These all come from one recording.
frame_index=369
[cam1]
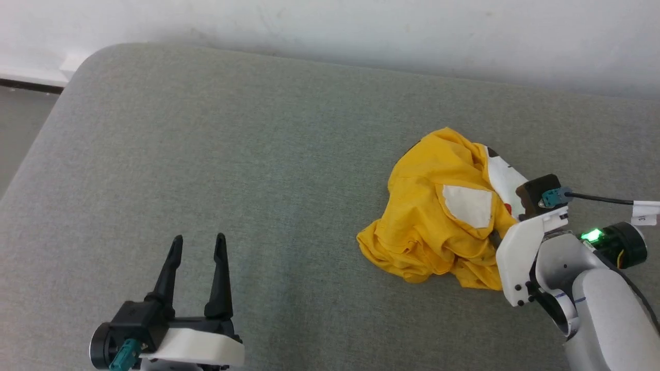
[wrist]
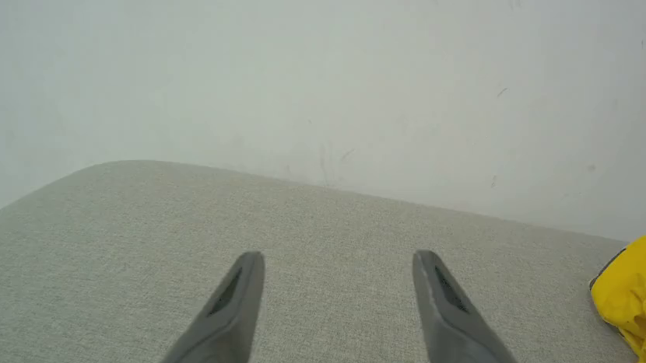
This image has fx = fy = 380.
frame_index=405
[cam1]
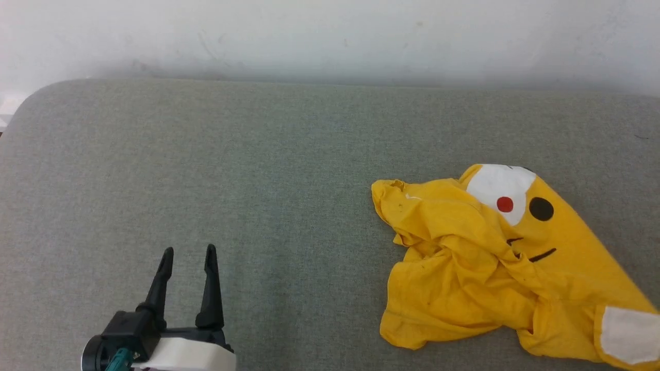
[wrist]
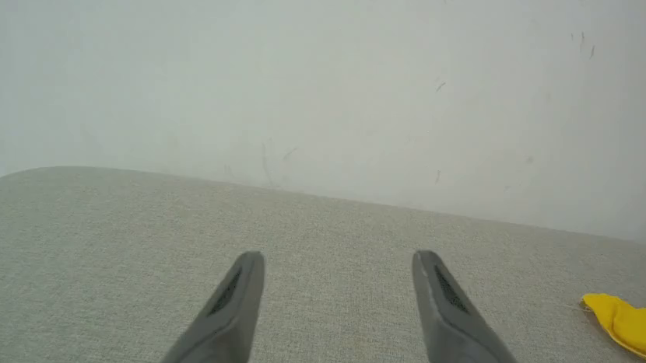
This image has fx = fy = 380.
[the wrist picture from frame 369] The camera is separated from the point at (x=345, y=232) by 360 millimeters.
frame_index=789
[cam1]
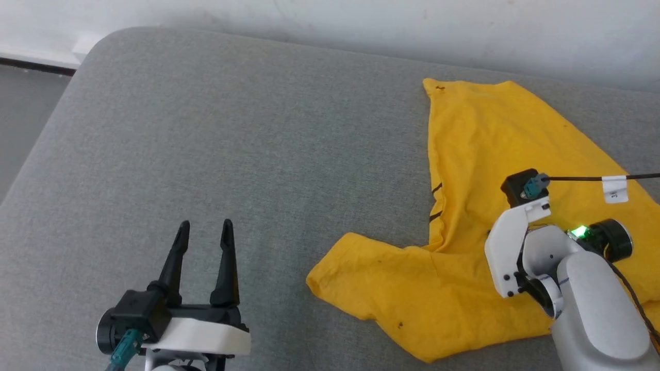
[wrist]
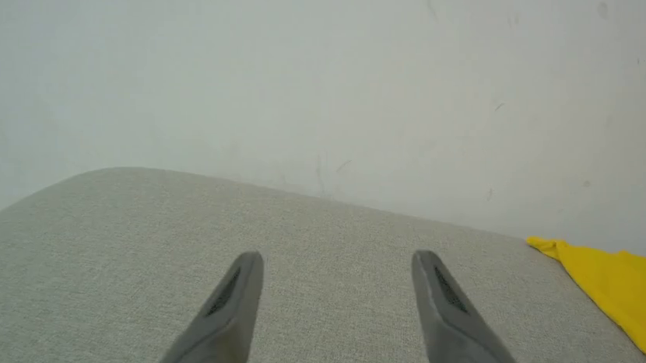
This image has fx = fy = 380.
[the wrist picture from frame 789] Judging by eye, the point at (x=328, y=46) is 538 millimeters from the camera.
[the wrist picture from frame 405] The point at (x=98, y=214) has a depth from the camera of 367 millimeters.
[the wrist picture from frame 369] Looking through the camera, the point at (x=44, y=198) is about 414 millimeters away.
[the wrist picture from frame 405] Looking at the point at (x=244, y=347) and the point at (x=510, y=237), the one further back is the point at (x=510, y=237).
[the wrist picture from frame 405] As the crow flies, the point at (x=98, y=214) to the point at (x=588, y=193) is 632 millimeters.
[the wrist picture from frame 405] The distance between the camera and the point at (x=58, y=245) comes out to 316 millimeters.
